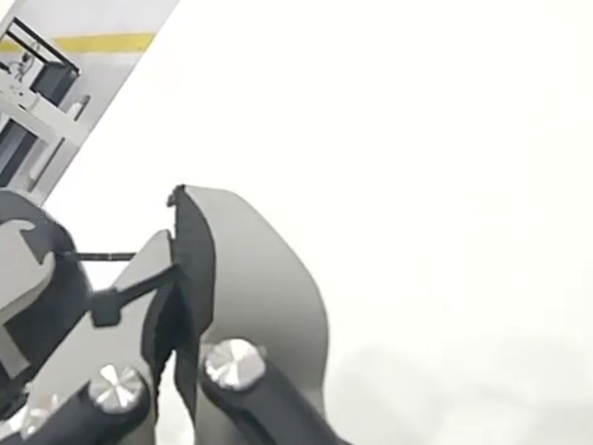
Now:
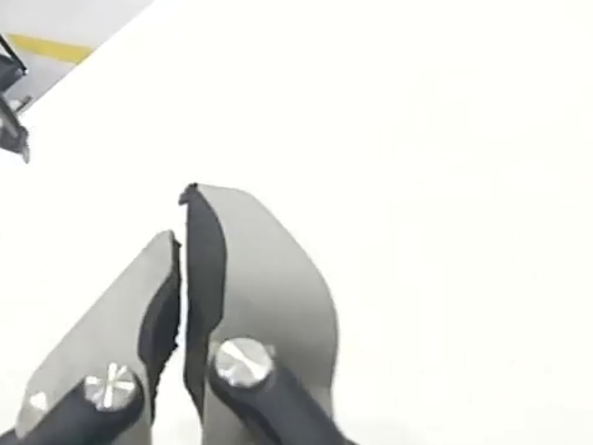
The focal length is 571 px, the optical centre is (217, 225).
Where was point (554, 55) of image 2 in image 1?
out of view
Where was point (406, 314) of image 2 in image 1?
[506, 261]
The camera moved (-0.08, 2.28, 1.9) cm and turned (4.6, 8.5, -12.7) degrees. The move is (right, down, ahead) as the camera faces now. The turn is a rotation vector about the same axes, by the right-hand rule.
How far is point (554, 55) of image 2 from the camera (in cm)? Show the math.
In image 1: out of view, so can't triangulate
Depth by eye ≈ 31.6 cm
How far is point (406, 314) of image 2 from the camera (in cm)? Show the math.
In image 1: (506, 261)
Lens distortion: small
With the camera's turn undone = (506, 261) rotated by (-4.6, -8.5, 12.7) degrees = (391, 354)
Disparity in y = 354 - 314 = 40 px
Pixels from centre = 354 - 225 = 129 px
Depth = (focal length * move down - pixels from centre * move ahead) / disparity = (571 * 2.28 - 129 * 1.9) / 40 = (1301.88 - 245.1) / 40 = 1056.78 / 40 = 26.4 cm
